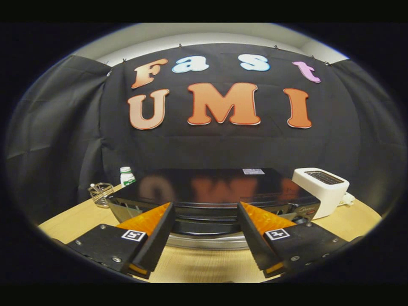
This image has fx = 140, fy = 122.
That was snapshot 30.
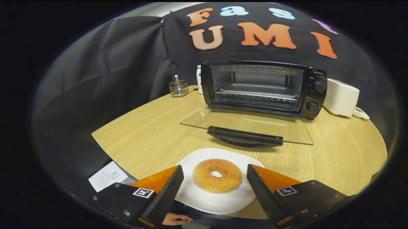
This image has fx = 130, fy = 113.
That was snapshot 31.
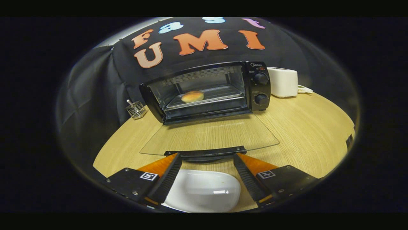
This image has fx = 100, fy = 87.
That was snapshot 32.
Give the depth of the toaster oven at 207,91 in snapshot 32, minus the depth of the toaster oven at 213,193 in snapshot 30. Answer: 18.4 centimetres
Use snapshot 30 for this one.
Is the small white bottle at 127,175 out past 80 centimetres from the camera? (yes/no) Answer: No
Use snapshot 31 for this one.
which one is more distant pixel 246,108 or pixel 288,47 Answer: Pixel 288,47
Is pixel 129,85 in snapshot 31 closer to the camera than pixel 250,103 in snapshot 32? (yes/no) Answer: No
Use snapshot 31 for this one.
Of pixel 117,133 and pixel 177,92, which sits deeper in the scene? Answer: Pixel 177,92
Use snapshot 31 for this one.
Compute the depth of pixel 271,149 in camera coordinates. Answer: 21.8 centimetres
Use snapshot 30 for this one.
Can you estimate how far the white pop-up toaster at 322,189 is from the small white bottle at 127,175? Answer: 56.6 centimetres
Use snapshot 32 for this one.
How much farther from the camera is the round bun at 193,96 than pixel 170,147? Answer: 6.1 centimetres
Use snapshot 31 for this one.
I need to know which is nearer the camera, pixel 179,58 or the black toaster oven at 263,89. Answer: The black toaster oven at 263,89
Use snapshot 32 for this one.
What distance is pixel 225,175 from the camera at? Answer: 15.2 centimetres
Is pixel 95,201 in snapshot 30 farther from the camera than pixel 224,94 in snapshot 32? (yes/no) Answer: Yes
